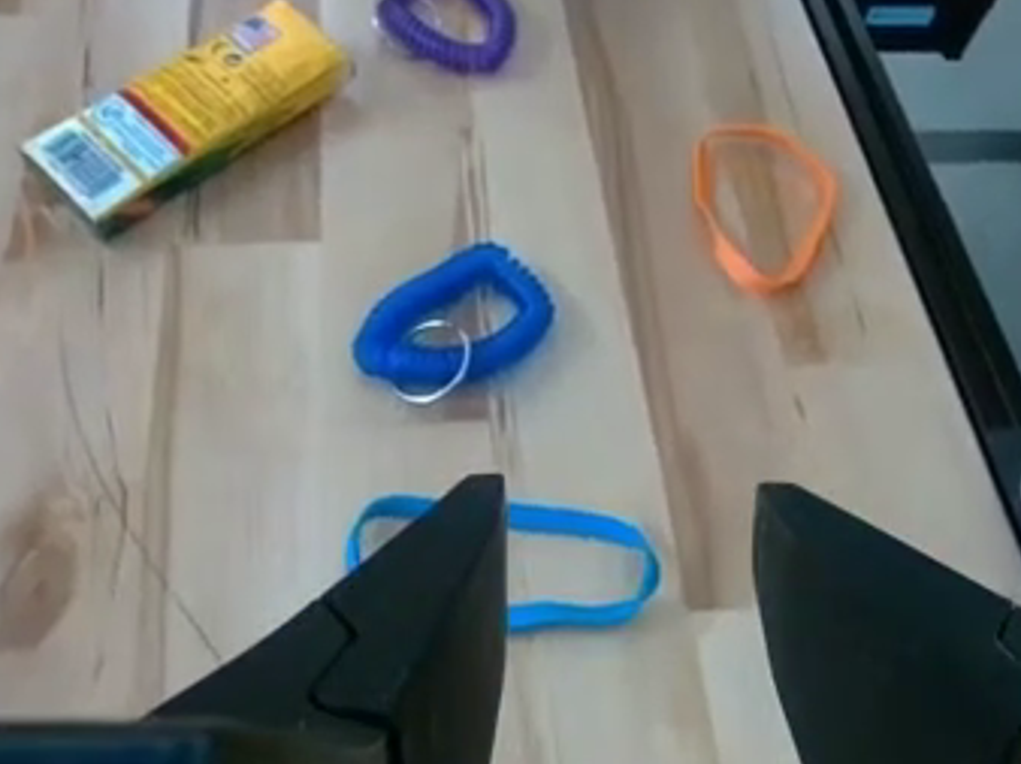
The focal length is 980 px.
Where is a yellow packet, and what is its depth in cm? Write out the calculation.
Position in the image: (149, 143)
Edge pixels: (62, 192), (329, 39)
Span in pixels = √((329 − 62)² + (192 − 39)²) = 308 px
Physical span ≈ 9.5 cm
Distance from the camera = focal length × physical span / span in pixels = 980 × 9.5 / 308 = 30.2 cm
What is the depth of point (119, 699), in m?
0.218
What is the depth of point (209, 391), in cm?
26.1
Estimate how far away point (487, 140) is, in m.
0.321
